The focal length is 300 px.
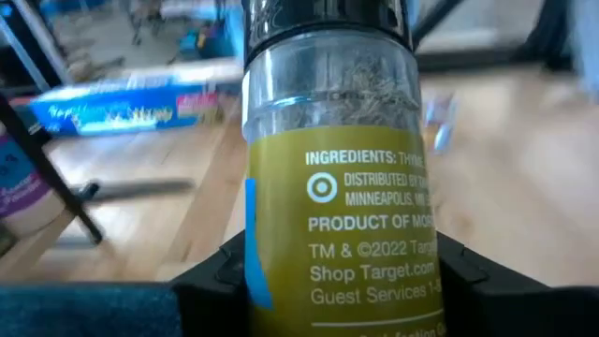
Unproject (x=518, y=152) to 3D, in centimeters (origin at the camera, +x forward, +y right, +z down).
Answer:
(29.3, 21.2, -1.9)

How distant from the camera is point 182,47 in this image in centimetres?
221.2

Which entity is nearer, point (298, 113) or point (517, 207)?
point (298, 113)

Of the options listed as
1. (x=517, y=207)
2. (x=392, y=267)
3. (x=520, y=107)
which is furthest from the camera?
(x=520, y=107)

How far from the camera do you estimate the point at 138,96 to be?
1.314ft

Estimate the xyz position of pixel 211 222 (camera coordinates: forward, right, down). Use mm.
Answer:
(264, -79, 45)

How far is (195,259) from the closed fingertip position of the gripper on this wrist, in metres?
0.162

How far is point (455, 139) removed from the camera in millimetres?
321

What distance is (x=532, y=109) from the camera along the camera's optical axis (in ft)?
1.163

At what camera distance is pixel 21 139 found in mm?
197

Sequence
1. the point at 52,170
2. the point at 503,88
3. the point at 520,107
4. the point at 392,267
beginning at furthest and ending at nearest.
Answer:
the point at 503,88 > the point at 520,107 > the point at 52,170 > the point at 392,267

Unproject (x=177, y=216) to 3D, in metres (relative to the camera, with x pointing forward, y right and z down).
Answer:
(0.276, -0.113, 0.041)

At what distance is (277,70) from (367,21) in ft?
0.076

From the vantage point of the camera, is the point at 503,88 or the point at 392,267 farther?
the point at 503,88

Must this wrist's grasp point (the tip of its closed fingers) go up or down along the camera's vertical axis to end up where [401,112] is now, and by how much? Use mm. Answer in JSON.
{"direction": "up", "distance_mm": 32}

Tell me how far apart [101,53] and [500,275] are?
14.635 ft

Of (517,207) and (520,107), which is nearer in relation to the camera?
(517,207)

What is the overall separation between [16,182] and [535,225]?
361mm

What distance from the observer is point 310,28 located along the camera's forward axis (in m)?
0.068

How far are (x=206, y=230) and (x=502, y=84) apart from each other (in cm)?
42.8

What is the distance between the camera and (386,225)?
0.196ft

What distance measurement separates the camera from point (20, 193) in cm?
19.6

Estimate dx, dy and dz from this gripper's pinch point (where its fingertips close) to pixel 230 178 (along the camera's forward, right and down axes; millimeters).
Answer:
(203, -83, -12)

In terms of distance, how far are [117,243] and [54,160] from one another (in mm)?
219

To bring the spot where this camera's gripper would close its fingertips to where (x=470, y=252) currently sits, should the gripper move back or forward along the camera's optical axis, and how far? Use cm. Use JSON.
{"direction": "back", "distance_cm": 3.8}

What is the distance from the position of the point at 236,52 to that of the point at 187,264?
6.791 feet

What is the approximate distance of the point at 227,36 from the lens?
198.9cm
